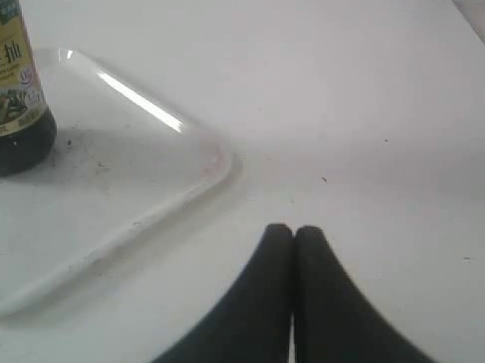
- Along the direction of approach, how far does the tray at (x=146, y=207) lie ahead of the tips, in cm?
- 19.7 centimetres
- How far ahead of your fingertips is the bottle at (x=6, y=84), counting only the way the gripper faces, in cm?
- 20.2 centimetres
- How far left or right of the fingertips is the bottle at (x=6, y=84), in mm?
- left 177 millimetres
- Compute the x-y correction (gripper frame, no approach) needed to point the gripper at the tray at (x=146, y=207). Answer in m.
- left 0.097 metres; down 0.094 metres
